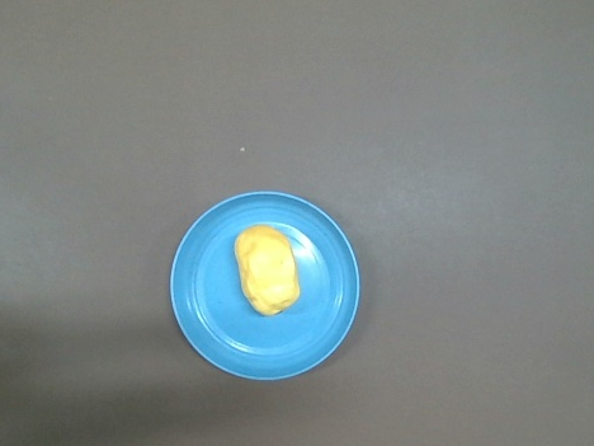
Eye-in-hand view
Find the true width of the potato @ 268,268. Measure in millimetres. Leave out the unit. 58
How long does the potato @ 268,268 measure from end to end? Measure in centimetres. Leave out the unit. 8.9
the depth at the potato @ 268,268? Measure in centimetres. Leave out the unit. 48.2
